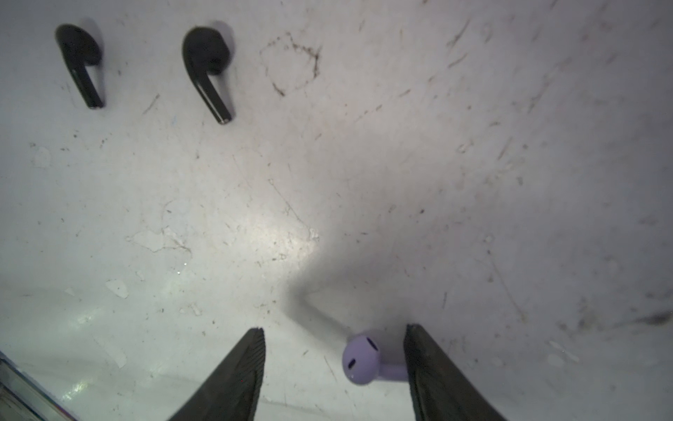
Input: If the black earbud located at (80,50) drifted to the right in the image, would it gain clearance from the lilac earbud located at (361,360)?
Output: no
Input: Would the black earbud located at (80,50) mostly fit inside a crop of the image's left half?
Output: yes
